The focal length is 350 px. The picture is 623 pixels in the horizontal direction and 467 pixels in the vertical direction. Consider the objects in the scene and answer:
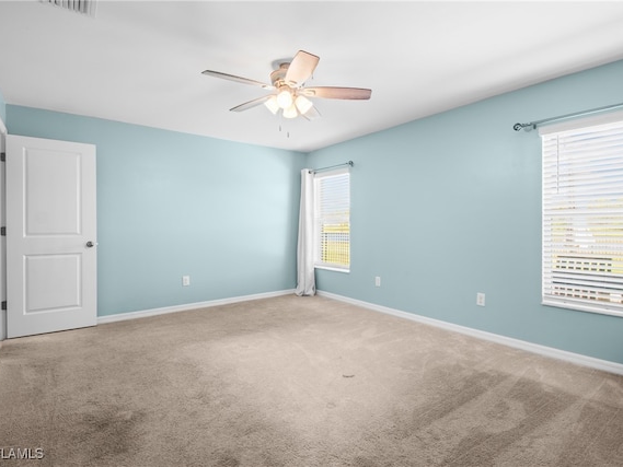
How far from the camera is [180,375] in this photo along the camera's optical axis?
2672 mm

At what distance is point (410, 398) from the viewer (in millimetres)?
2297

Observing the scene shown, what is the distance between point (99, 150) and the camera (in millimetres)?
4192

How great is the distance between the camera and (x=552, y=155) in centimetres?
303

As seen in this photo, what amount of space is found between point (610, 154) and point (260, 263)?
441 centimetres

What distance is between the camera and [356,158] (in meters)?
5.04

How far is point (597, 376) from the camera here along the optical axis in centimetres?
259

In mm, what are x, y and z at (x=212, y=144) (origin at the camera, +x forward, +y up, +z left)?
(5047, 1284, 1425)

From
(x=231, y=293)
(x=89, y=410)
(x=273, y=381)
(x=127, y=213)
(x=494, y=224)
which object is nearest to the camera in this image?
(x=89, y=410)

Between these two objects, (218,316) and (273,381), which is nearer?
(273,381)

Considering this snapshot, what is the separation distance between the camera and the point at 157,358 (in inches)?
119

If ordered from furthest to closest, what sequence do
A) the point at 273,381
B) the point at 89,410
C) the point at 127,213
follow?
the point at 127,213, the point at 273,381, the point at 89,410

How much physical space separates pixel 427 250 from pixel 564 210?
1437 millimetres

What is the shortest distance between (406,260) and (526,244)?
1.40 m

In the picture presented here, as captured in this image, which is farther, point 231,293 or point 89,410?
point 231,293

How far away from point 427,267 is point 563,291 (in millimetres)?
1365

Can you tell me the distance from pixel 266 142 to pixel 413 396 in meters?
4.17

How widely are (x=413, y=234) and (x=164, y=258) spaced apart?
3.26 meters

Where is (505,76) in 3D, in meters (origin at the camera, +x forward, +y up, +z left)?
(2.96, 1.37, -1.68)

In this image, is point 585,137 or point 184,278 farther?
point 184,278

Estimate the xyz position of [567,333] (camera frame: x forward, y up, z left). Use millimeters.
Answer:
(2928, -857, -2204)

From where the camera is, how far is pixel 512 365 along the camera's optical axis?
282 cm

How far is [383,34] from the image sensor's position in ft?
7.68
